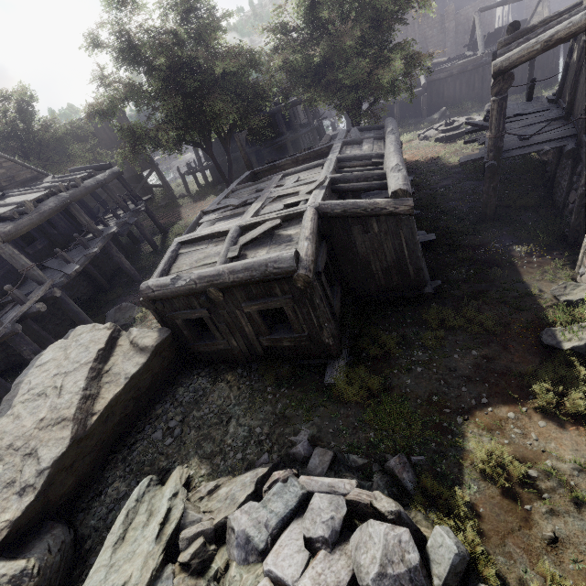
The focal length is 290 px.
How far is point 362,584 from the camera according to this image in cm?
351

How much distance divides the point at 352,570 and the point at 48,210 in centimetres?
1518

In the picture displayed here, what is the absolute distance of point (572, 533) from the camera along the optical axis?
3930mm

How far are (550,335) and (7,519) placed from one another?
10.7 metres

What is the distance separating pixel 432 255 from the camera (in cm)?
1012

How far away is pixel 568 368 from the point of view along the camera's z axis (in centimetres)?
544

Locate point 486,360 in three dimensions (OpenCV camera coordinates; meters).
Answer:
(4.23, 1.47, 6.40)

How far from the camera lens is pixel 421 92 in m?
25.3

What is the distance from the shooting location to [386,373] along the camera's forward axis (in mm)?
6816

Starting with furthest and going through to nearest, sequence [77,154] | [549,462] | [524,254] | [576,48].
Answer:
[77,154] > [576,48] > [524,254] > [549,462]

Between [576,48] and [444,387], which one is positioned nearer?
[444,387]

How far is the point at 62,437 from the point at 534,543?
26.3 ft

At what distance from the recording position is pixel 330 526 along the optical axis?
4.07m

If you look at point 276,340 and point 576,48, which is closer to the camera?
point 276,340

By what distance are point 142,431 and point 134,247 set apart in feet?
56.0

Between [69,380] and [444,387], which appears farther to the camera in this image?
[69,380]

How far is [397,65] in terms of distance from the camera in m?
12.3

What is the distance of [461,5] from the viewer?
4853cm

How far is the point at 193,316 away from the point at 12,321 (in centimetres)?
581

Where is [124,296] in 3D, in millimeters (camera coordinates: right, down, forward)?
(-8482, 161, 14711)

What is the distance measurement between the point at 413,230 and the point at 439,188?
894 cm

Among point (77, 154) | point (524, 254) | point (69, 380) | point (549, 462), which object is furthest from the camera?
point (77, 154)

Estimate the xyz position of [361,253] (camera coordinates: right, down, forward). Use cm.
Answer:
(189, -110, 812)
